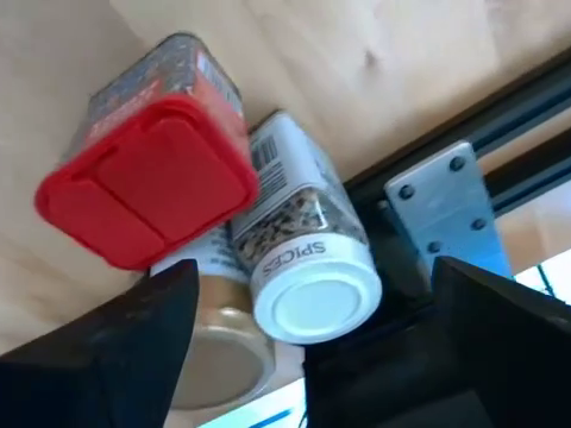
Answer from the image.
how much do we shift the wrist sideways to center the fingers on the red blocky jar near [146, 178]
left by 5.1 cm
In this image, how far are the gripper's fingertips from the tan-topped jar near [214, 339]?
around 4.7 cm
How far left or right of the fingertips is the black frame rail near [516, 131]?
right by 12.0 cm
How far apart are the fingertips and the white-topped jar near [313, 285]?
around 1.9 cm
Along the approach direction, how far must the gripper still advance to reach the black frame rail near [516, 131]?
around 11.6 cm
Report the distance the red blocky jar near [146, 178] lies ahead of the fingertips along the gripper's heading.
around 2.1 cm
